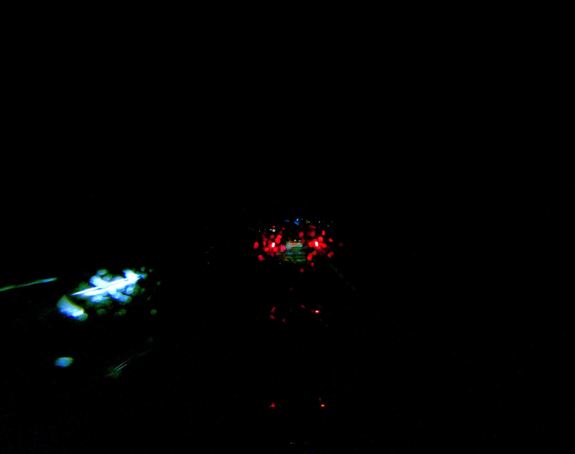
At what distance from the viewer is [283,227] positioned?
24.2 ft

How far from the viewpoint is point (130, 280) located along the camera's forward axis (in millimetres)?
4146

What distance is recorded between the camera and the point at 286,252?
7361 mm

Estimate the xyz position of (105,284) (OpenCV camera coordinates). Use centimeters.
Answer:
(-351, 110, 407)

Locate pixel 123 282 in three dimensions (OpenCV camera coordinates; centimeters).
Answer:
(-317, 106, 404)

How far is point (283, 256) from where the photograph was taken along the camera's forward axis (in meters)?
7.37

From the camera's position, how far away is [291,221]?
7.60m

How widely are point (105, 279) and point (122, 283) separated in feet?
1.23

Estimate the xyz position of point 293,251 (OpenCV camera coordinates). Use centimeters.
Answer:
(7, 88, 737)

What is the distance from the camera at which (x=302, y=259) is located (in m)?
7.34

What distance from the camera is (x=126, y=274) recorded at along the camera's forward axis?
415 centimetres

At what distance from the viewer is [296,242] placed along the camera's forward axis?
7.40m

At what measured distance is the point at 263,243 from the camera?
745 centimetres

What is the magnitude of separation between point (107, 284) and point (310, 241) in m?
5.32
